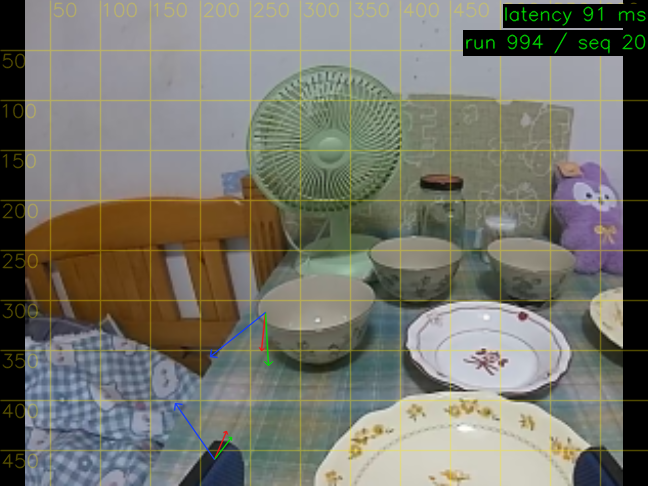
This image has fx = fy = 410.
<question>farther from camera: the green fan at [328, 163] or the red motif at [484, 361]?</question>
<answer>the green fan</answer>
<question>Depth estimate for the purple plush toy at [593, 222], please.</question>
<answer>about 58.3 cm</answer>
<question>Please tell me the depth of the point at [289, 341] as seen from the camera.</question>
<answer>about 39.1 cm</answer>
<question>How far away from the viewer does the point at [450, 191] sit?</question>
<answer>about 62.0 cm</answer>
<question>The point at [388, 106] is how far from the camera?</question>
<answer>about 52.6 cm</answer>
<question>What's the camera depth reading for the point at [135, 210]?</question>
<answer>about 85.2 cm</answer>
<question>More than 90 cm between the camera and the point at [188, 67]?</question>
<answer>nope</answer>
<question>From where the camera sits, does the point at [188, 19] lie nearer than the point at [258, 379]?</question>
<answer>nope</answer>
